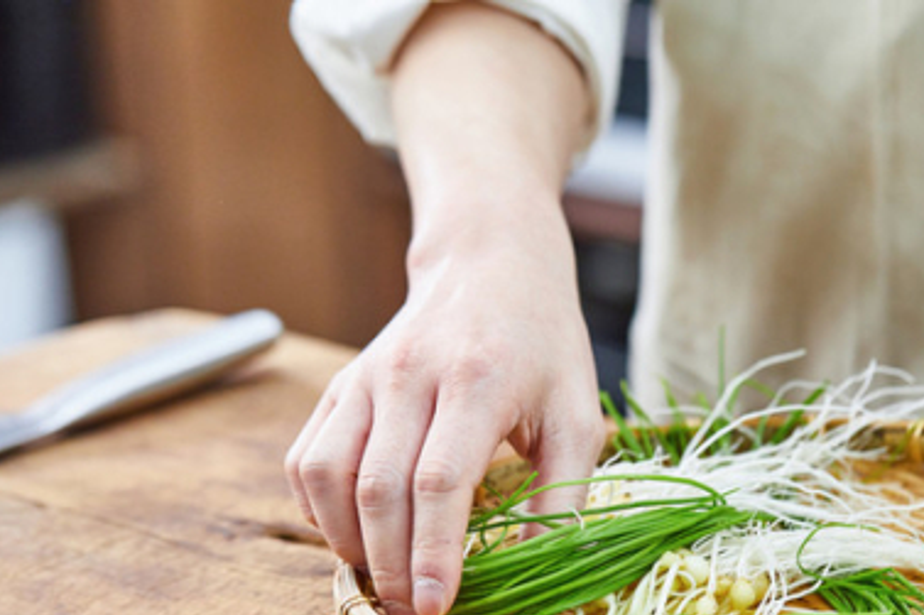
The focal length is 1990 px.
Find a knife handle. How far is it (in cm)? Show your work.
Position in the image: (158, 371)
Edge pixels: (37, 420), (280, 324)
Apparent span = √((280 − 37)² + (420 − 324)²) = 261 px
Real span ≈ 13.3 cm
Distance from the camera = focal length × real span ÷ apparent span = 1990 × 13.3 ÷ 261 = 101.4 cm
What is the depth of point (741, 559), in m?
0.73
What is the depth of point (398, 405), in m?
0.71
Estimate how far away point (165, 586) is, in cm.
78.5
